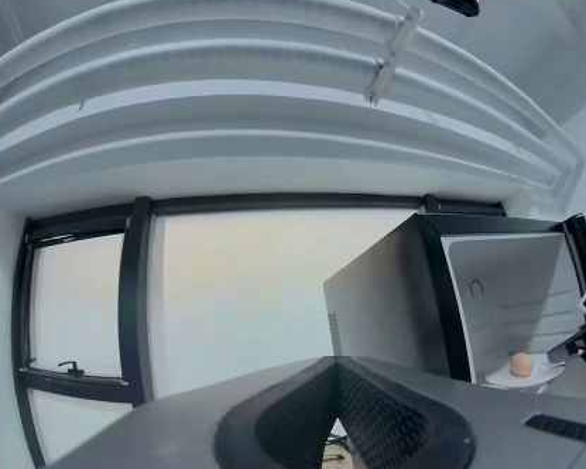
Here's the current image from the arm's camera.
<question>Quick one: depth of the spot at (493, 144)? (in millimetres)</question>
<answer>It's about 1020 mm away.</answer>
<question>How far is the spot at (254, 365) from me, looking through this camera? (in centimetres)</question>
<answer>About 83.1 cm from the camera.</answer>
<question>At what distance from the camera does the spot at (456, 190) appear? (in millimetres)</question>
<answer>I'd estimate 1174 mm.</answer>
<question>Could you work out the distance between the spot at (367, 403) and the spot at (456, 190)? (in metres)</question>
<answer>Close to 1.577 m.</answer>
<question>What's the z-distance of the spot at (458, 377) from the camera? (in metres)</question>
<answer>It's 0.112 m away.</answer>
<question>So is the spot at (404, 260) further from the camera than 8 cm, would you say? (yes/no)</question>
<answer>yes</answer>
